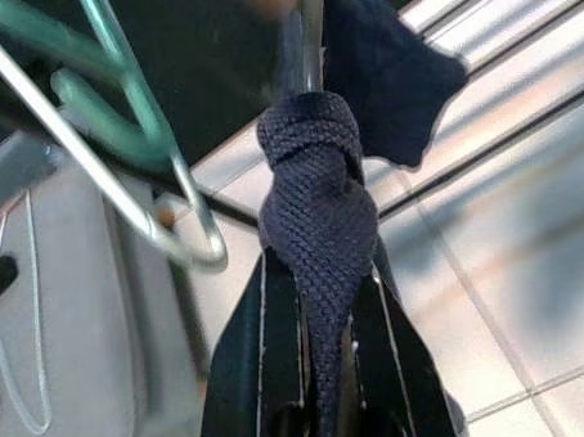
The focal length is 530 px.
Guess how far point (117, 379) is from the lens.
Approximately 58.3 cm
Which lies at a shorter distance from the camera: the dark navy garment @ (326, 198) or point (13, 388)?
The dark navy garment @ (326, 198)
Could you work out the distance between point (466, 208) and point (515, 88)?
Approximately 19.0 cm
